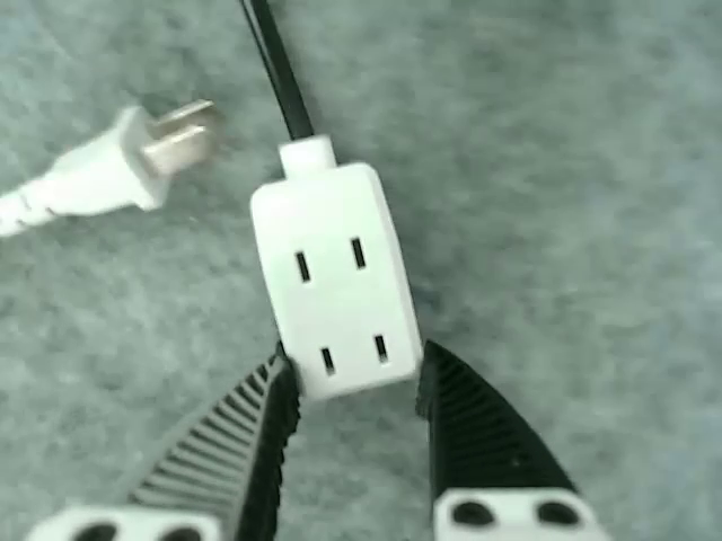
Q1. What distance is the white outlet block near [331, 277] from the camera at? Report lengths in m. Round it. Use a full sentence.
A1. From the viewpoint of this photo, the white outlet block near [331, 277] is 0.11 m away.

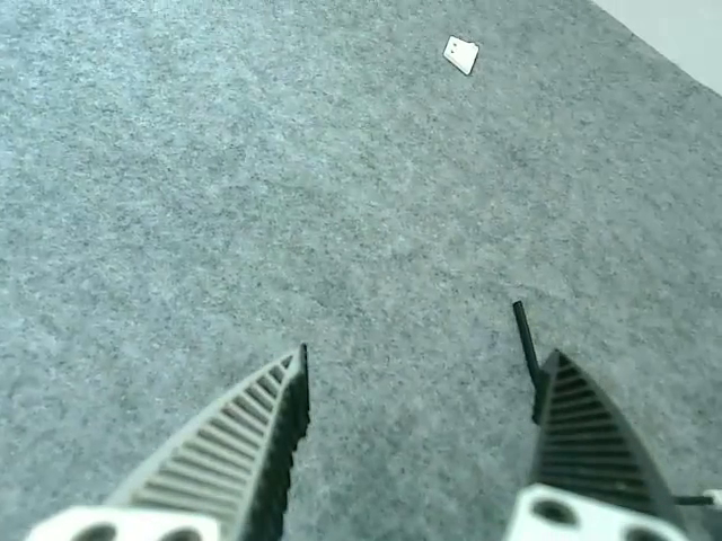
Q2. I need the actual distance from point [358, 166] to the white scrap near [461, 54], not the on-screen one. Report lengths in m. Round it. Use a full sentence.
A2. Point [358, 166] and the white scrap near [461, 54] are 0.08 m apart.

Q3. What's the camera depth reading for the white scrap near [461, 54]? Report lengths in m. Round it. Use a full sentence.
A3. The z-distance from the camera to the white scrap near [461, 54] is 0.24 m.

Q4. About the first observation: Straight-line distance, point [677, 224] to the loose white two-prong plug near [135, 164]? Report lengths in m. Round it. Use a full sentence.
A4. The real-world distance between point [677, 224] and the loose white two-prong plug near [135, 164] is approximately 0.11 m.

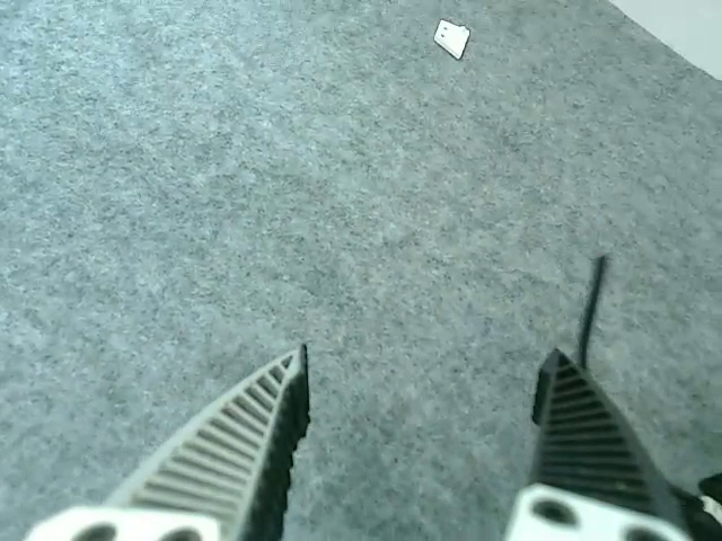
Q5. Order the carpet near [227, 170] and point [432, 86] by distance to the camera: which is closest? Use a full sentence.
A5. Looking at the carpet near [227, 170] and point [432, 86], what sits nearer the lens is the carpet near [227, 170].

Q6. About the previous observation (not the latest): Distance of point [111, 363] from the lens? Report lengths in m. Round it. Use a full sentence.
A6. The camera depth at point [111, 363] is 0.15 m.

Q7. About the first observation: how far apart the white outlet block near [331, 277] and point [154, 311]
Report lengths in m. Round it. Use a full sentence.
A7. Between the white outlet block near [331, 277] and point [154, 311], the distance is 0.04 m.

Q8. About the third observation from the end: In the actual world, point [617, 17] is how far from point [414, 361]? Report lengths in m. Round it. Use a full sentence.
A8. distance from point [617, 17] to point [414, 361] is roughly 0.08 m

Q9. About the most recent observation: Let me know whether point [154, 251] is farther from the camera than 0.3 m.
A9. no

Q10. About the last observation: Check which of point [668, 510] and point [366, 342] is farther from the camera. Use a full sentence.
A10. From the camera's viewpoint, the farther of point [668, 510] and point [366, 342] is point [366, 342].

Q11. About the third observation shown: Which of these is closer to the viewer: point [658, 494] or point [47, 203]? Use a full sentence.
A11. Of point [47, 203] and point [658, 494], the one nearer the lens is point [658, 494].

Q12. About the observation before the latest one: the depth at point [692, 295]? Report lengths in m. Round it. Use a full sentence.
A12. The distance between the lens and point [692, 295] is 0.23 m.

